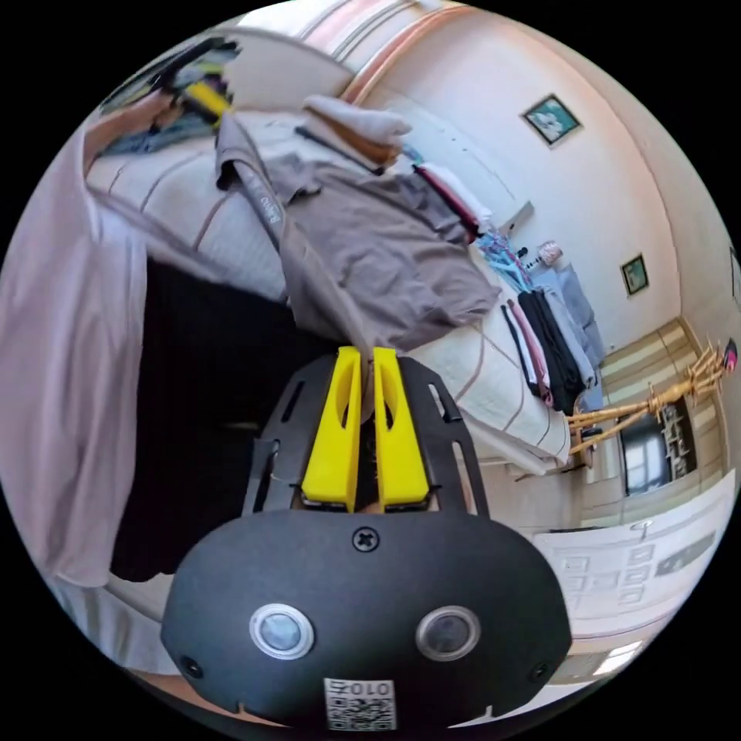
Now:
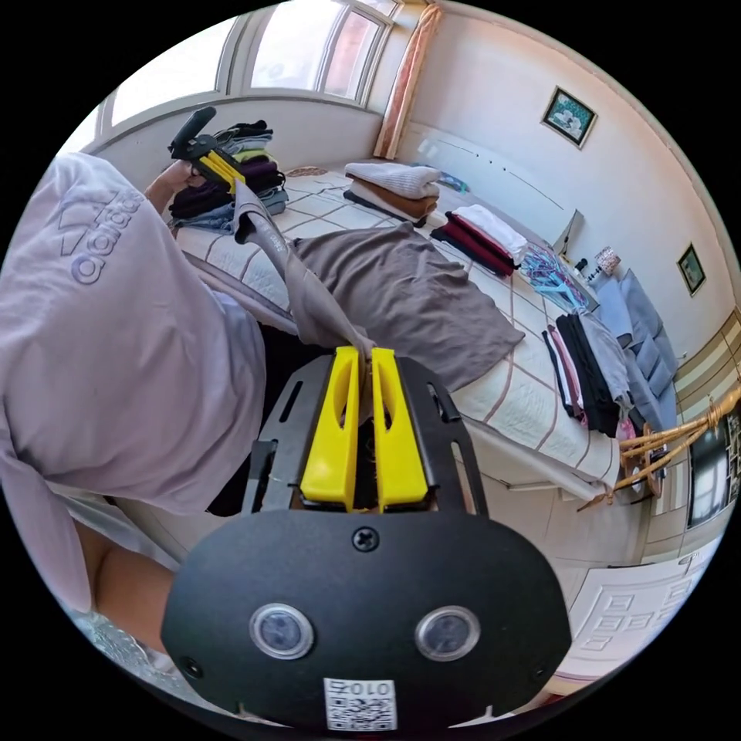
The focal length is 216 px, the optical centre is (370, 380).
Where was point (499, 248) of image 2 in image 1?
[467, 214]
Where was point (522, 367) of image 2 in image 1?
[492, 341]
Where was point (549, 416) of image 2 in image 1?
[518, 395]
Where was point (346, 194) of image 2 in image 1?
[298, 129]
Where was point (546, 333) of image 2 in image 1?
[505, 307]
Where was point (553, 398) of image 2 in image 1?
[519, 376]
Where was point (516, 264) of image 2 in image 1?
[480, 232]
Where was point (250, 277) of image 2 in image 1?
[155, 202]
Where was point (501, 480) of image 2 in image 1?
hidden
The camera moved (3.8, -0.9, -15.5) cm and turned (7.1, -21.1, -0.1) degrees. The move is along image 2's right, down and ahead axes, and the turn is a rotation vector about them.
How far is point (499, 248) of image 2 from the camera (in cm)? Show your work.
Same point in image 1: (467, 214)
Lens distortion: too large to triangulate
Depth: about 60.4 cm
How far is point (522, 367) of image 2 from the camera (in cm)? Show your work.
Same point in image 1: (492, 341)
Lens distortion: too large to triangulate
Depth: about 49.5 cm
